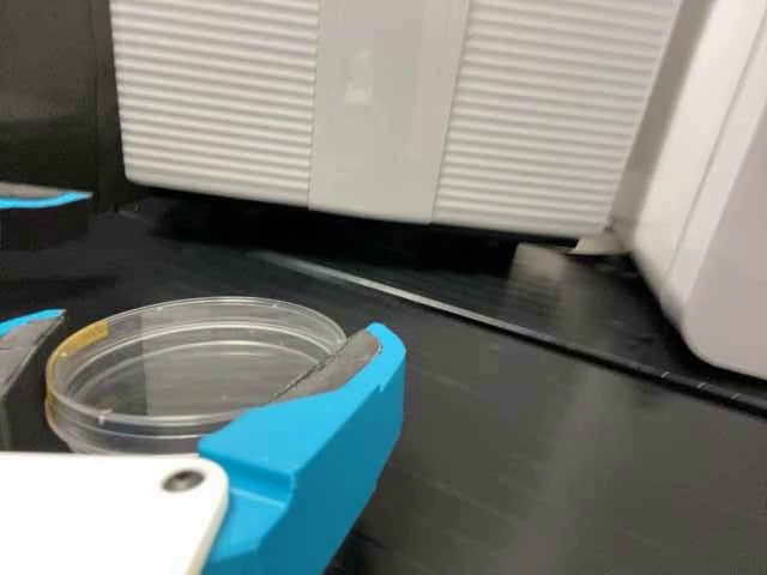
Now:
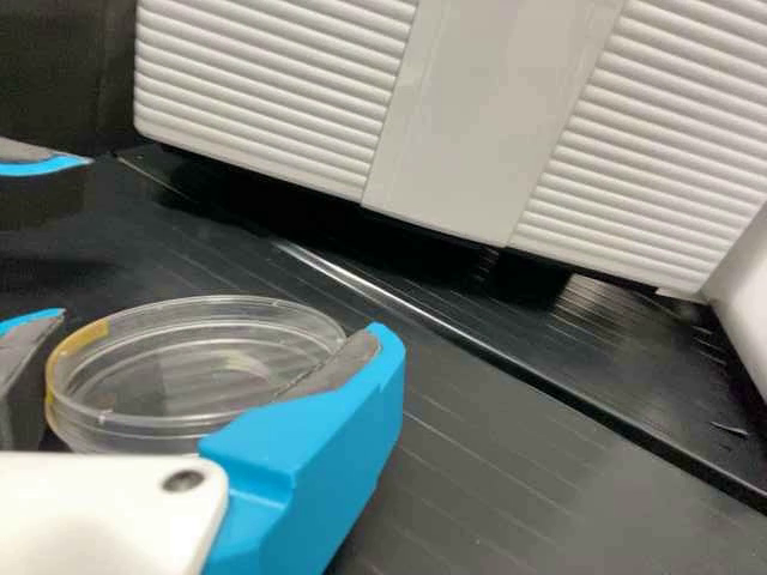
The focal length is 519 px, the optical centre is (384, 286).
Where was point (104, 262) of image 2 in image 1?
[109, 278]
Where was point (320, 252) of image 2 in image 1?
[291, 255]
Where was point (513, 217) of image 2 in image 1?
[432, 195]
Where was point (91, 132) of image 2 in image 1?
[100, 204]
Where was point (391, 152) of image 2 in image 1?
[323, 159]
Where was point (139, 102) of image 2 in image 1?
[127, 156]
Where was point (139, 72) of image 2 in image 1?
[125, 131]
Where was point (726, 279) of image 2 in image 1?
[636, 223]
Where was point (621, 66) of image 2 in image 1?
[481, 60]
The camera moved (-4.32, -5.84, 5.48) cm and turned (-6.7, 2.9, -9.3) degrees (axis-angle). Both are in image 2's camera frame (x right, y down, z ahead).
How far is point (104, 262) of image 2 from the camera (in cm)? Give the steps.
In image 1: (109, 278)
Lens distortion: small
Corrected for the turn = (109, 278) rotated by (6.7, -2.9, 9.3) degrees = (81, 167)
Shift in y = 167 − 262 = -95 px
Pixels from centre = 167 − 286 = -119 px
Depth = (focal length × move down − pixels from centre × move ahead) / shift = (519 × (-5.84) − (-119) × 5.48) / (-95) = (-3030.96 − (-652.12)) / (-95) = -2378.84 / (-95) = 25.0 cm
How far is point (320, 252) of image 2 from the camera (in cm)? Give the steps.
In image 1: (291, 255)
Lens distortion: small
Corrected for the turn = (291, 255) rotated by (6.7, -2.9, 9.3) degrees = (273, 176)
Shift in y = 176 − 252 = -76 px
Pixels from centre = 176 − 286 = -110 px
Depth = (focal length × move down − pixels from centre × move ahead) / shift = (519 × (-5.84) − (-110) × 5.48) / (-76) = (-3030.96 − (-602.8)) / (-76) = -2428.16 / (-76) = 31.9 cm
